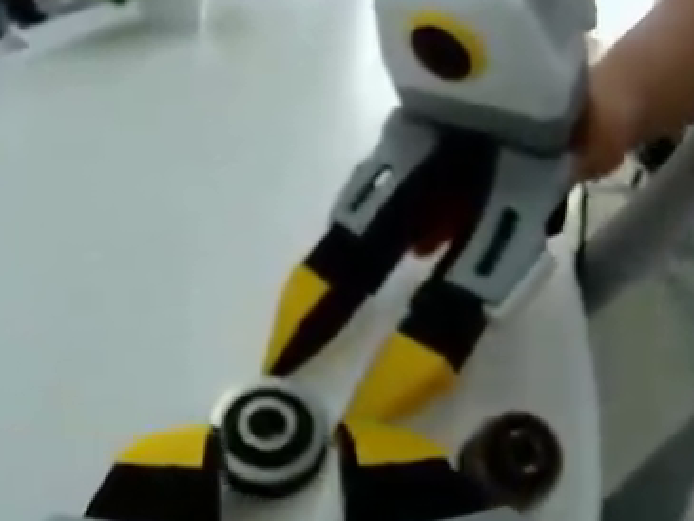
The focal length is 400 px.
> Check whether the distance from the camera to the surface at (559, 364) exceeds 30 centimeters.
No
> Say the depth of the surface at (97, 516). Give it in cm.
Approx. 5.7 centimeters
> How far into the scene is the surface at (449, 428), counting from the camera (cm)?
Approx. 15.8 centimeters
